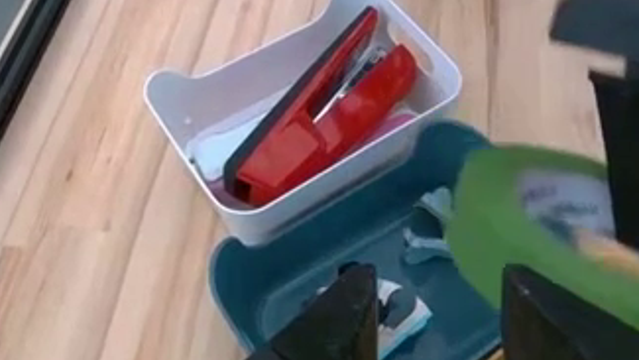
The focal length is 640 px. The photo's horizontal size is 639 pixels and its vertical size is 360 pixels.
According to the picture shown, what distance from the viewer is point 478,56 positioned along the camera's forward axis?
1.856 feet

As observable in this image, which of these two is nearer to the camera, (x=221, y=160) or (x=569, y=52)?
(x=221, y=160)

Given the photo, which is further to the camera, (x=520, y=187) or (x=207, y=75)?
(x=207, y=75)

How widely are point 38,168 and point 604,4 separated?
451 millimetres

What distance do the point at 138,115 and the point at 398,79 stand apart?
0.22 metres

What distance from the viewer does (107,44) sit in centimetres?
58.5

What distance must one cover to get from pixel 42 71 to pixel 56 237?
164 millimetres

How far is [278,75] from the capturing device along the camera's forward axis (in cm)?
52.1

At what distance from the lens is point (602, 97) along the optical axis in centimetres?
25.6

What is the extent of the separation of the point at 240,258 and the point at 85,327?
0.13 m

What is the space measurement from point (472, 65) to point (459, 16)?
6.0cm

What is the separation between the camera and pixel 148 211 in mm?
496

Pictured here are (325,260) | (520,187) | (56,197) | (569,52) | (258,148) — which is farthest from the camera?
(569,52)

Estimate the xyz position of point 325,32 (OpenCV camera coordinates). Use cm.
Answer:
(0.6, -11.8, 51.5)

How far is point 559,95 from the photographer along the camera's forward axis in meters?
0.54

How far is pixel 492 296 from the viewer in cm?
22.5

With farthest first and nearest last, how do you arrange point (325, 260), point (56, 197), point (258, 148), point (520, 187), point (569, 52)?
point (569, 52) > point (56, 197) > point (325, 260) > point (258, 148) > point (520, 187)

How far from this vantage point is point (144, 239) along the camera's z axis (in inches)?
19.07

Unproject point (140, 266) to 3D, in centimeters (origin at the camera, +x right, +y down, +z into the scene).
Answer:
(-12.7, 6.2, 47.3)

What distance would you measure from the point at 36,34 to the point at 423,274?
0.39 meters

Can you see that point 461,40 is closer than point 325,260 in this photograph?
No

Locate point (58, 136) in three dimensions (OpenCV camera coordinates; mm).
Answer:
(-208, -35, 536)

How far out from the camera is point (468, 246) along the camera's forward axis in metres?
0.23
